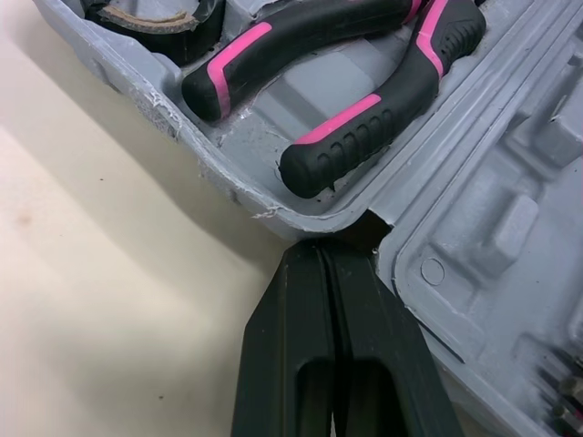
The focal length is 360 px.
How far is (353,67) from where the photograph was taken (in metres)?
0.123

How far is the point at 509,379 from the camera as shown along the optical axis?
9.3 centimetres

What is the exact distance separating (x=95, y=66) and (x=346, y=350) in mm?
103

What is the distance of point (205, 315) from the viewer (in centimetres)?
9.9

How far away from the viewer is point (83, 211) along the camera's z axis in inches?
4.16

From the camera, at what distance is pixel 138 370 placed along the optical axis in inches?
3.63

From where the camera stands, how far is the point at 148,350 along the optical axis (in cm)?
9.4

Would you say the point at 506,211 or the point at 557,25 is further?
the point at 557,25

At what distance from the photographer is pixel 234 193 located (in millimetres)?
88

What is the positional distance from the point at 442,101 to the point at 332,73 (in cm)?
3.7

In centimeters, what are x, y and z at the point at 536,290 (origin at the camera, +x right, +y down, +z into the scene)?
(7.5, 2.2, 10.5)

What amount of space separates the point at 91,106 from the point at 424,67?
0.106m

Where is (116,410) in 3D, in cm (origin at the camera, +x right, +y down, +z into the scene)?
(-4.2, 4.7, 8.8)

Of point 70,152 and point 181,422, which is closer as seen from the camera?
point 181,422

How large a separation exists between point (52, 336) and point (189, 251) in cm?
4.1

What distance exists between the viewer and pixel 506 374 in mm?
93

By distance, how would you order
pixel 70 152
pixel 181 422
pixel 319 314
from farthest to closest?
pixel 70 152
pixel 181 422
pixel 319 314

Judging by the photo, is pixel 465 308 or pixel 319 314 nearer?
pixel 319 314

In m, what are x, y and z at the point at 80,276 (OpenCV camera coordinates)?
(-0.057, 0.016, 0.099)

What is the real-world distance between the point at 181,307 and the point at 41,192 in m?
0.054

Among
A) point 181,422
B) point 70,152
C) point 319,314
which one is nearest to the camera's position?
point 319,314

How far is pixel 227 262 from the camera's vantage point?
10.5cm

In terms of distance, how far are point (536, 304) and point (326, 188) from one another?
0.232ft
